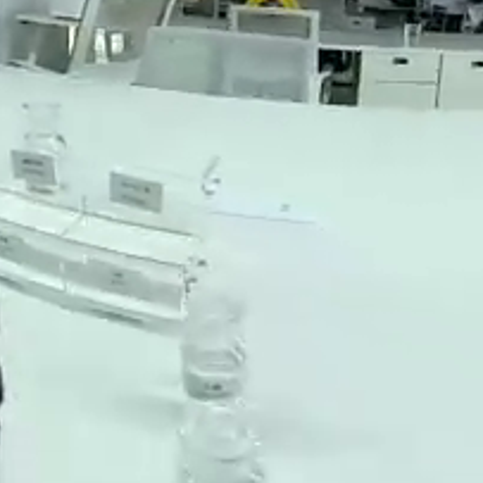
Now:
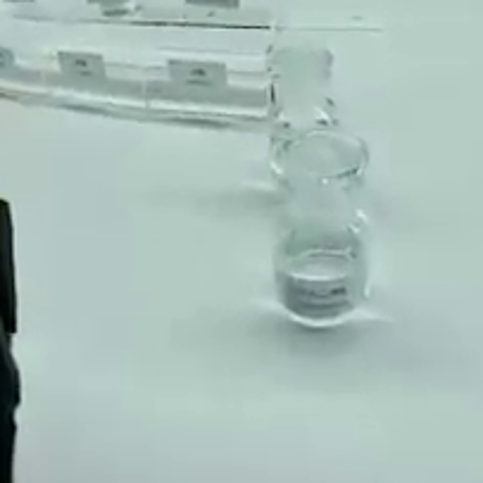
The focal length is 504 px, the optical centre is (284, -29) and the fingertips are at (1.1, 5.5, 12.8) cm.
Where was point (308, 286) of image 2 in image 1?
out of view
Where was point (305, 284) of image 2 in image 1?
out of view
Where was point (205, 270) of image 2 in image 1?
[113, 471]
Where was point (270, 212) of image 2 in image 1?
[176, 426]
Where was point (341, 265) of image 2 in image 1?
out of view
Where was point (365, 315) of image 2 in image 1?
out of view
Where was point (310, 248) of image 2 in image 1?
out of view
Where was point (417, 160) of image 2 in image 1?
[323, 380]
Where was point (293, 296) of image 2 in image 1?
out of view
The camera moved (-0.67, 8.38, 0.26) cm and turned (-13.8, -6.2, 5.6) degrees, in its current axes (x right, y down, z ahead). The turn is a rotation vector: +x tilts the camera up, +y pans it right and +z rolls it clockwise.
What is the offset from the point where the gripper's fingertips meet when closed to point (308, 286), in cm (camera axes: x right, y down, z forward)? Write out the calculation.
In image 1: out of view, so can't triangulate
Depth by eye ≈ 18.3 cm
Right of the camera ≈ 1.0 cm
Down from the camera ≈ 13.3 cm
From the fingertips = (right, down, depth) − fingertips = (1.0, 13.3, 18.3) − (1.1, 5.5, 12.8) = (-0.1, 7.8, 5.5) cm
Between the fingers? no
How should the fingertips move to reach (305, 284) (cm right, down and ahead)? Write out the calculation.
In image 1: out of view, so can't triangulate
Depth by eye ≈ 18.3 cm
Right of the camera ≈ 0.9 cm
Down from the camera ≈ 13.2 cm
From the fingertips = (right, down, depth) − fingertips = (0.9, 13.2, 18.3) − (1.1, 5.5, 12.8) = (-0.2, 7.7, 5.5) cm
Between the fingers? no
